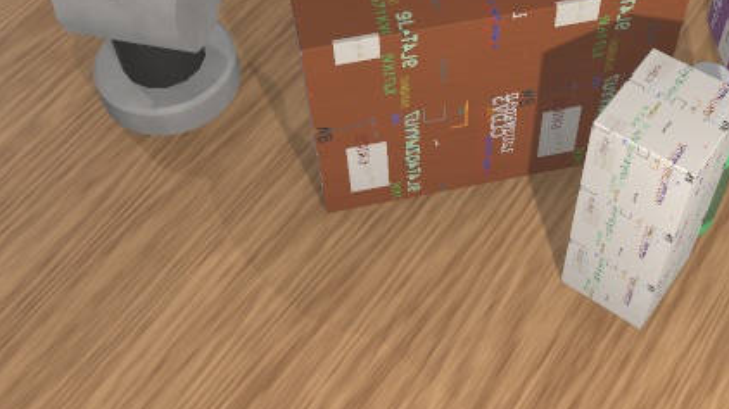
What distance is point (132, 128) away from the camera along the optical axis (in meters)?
0.83

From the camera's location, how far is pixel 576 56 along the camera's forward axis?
2.204 ft

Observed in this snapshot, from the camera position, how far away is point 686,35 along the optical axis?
0.86 m

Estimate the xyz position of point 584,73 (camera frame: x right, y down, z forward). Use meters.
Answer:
(0.157, -0.093, 0.689)

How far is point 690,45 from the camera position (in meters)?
0.85

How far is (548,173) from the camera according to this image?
2.576ft

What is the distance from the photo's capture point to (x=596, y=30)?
653 millimetres

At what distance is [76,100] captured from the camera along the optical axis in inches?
33.72

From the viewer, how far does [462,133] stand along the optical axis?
722 millimetres

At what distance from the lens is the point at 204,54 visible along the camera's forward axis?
827mm
